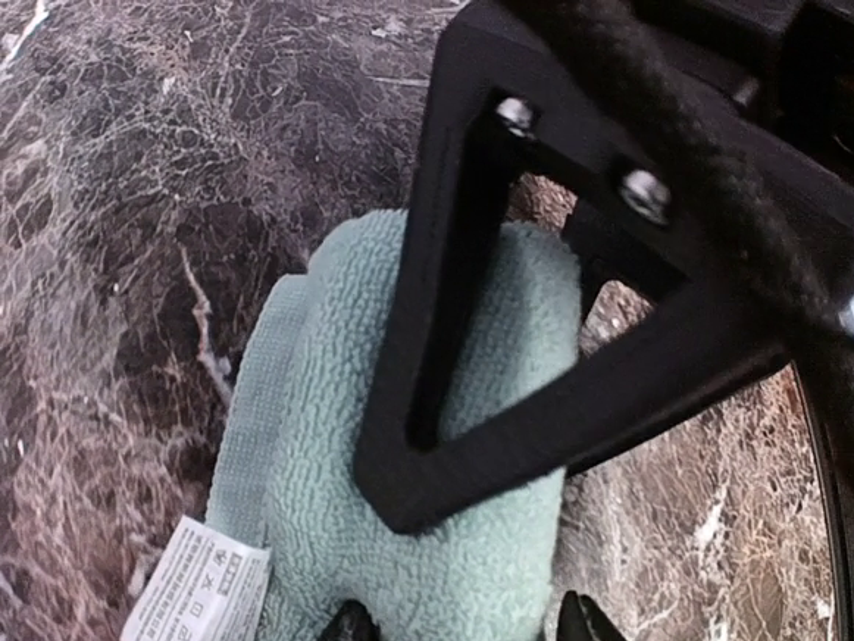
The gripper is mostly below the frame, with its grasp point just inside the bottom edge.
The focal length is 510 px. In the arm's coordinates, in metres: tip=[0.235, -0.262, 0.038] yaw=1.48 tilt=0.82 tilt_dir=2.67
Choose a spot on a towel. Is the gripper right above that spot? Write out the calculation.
Towel: at (456, 596)
Going straight down, the gripper lands at: (470, 622)
Gap right in the image ≈ -0.010 m
Gap up in the image ≈ 0.009 m
Image right, in the arm's axes = (cos(yaw), sin(yaw)) = (cos(1.48), sin(1.48)) = (0.091, 0.996)
Image up, in the arm's axes = (-sin(yaw), cos(yaw)) = (-0.996, 0.091)
Move = gap right × image right + gap up × image up = -0.010 × (0.091, 0.996) + 0.009 × (-0.996, 0.091) = (-0.010, -0.009) m
Goal = tip + move = (0.235, -0.262) + (-0.010, -0.009) = (0.225, -0.271) m
Length of the move = √((-0.010)² + (-0.009)²) = 0.013 m
Lined up (within 0.02 m)? 0.013 < 0.02, so yes
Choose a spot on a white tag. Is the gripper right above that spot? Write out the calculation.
White tag: at (191, 625)
Going straight down, the gripper lands at: (470, 622)
Gap right in the image ≈ -0.054 m
Gap up in the image ≈ -0.001 m
Image right, in the arm's axes = (cos(yaw), sin(yaw)) = (cos(1.48), sin(1.48)) = (0.091, 0.996)
Image up, in the arm's axes = (-sin(yaw), cos(yaw)) = (-0.996, 0.091)
Move = gap right × image right + gap up × image up = -0.054 × (0.091, 0.996) + (-0.001) × (-0.996, 0.091) = (-0.004, -0.054) m
Goal = tip + move = (0.235, -0.262) + (-0.004, -0.054) = (0.231, -0.316) m
Length of the move = √((-0.004)² + (-0.054)²) = 0.054 m
Lined up (within 0.02 m)? 0.054 ≥ 0.02, so no
